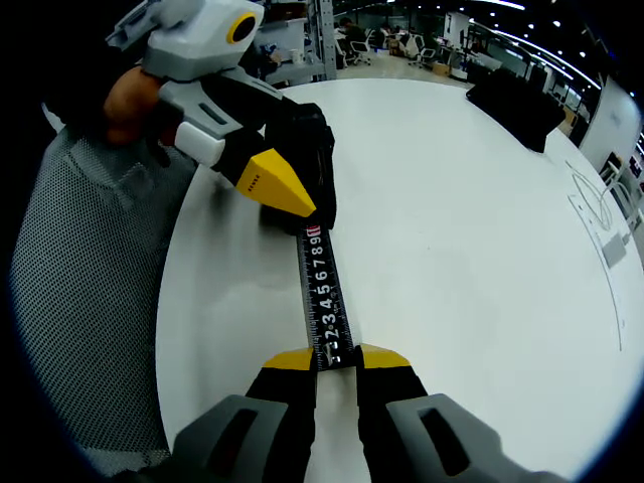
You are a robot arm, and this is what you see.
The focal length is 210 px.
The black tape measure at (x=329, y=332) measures 2.4cm across.
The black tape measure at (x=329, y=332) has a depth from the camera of 11.9cm.
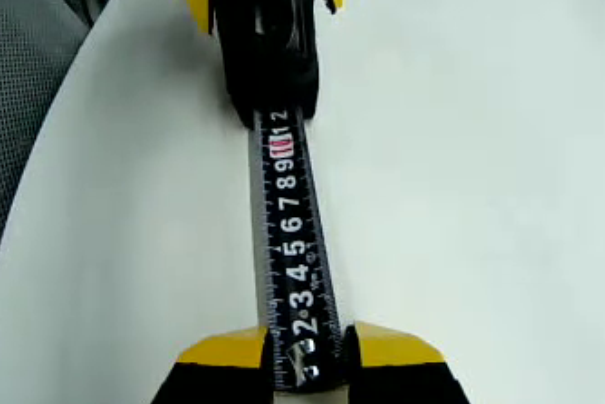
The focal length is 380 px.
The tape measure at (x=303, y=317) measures 2.3cm across.
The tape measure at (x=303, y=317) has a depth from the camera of 12.0cm.
